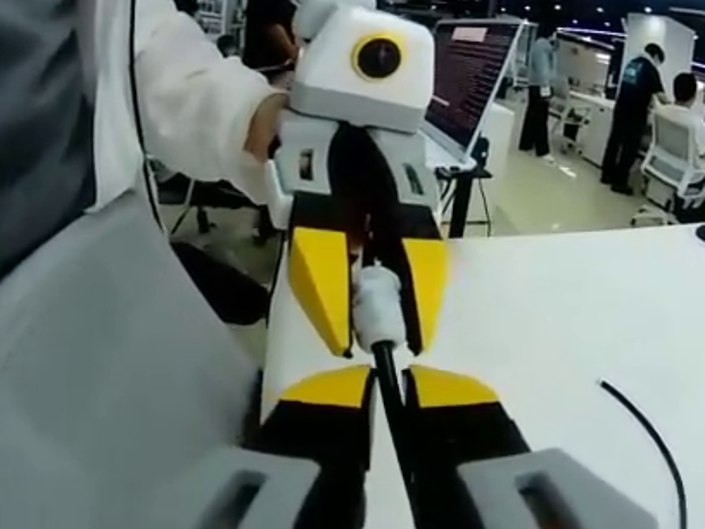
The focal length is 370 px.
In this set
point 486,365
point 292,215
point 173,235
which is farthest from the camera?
point 173,235

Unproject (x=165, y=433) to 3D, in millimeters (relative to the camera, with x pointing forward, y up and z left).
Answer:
(240, -138, 150)

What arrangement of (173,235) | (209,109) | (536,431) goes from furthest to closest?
(173,235) → (536,431) → (209,109)

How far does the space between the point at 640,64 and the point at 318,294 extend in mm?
3726

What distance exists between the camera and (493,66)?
1.529ft

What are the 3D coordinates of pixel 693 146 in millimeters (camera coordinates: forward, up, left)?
(1586, 717, -2349)

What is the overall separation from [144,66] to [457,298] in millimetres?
476

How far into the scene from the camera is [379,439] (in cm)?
32.6

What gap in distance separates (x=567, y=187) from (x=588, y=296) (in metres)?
2.92

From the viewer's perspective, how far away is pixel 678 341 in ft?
1.26

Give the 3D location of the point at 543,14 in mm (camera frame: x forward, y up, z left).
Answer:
(3991, 3730, -2844)

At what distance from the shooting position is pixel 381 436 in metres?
0.33

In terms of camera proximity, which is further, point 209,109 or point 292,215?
point 209,109

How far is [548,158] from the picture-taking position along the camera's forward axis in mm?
3574

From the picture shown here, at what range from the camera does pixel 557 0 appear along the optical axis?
149.91 inches

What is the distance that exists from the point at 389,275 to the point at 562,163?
418.1 cm

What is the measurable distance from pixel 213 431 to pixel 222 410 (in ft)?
0.08

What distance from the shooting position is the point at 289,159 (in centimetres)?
16.5

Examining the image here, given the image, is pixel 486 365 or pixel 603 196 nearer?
pixel 486 365

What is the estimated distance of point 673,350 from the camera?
14.71 inches

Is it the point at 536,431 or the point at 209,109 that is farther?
the point at 536,431

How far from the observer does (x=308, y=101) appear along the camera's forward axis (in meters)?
0.18

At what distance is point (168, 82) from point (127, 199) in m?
0.10
